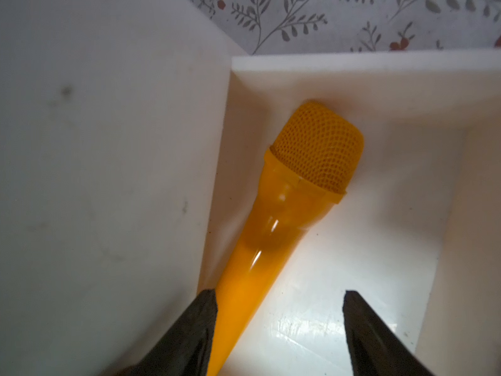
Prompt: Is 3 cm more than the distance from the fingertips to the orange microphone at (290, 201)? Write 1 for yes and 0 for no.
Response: 0

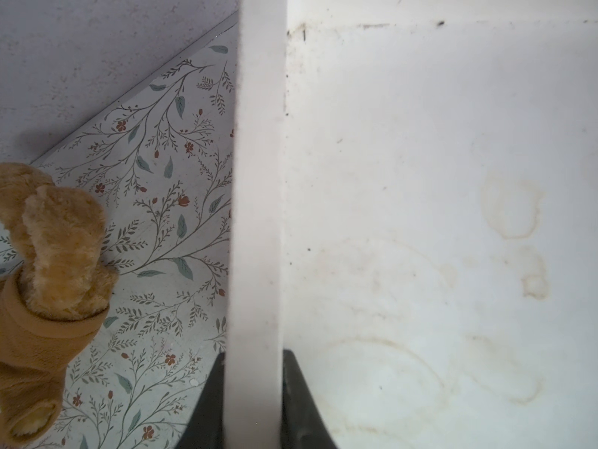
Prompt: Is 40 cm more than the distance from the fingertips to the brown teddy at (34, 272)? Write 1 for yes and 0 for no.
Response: 1

